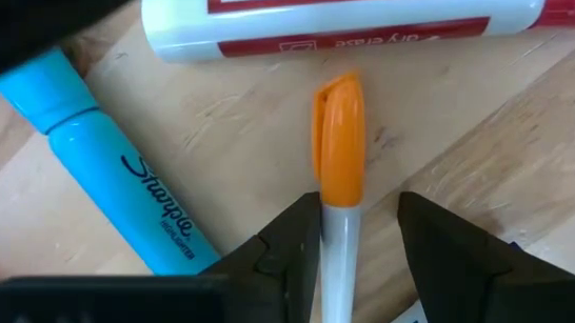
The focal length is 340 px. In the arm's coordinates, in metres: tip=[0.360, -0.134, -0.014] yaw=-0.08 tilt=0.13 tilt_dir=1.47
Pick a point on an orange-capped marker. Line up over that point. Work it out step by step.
Orange-capped marker: at (339, 167)
Spot straight below the gripper: (364, 209)
Offset right in the picture ≈ -0.008 m
Offset up in the picture ≈ 0.018 m
Picture right, in the arm's axes = (cos(yaw), sin(yaw)) = (cos(-0.08), sin(-0.08)) = (0.997, -0.080)
Picture up, in the arm's axes = (-sin(yaw), cos(yaw)) = (0.080, 0.997)
Move = offset right × picture right + offset up × picture up = -0.008 × (0.997, -0.080) + 0.018 × (0.080, 0.997) = (-0.007, 0.019) m
New position = tip + move = (0.360, -0.134) + (-0.007, 0.019) = (0.353, -0.115) m
Length of the move = √((-0.007)² + 0.019²) = 0.02025 m
Already lined up (within 0.02 m)? 0.02025 ≥ 0.02, so no
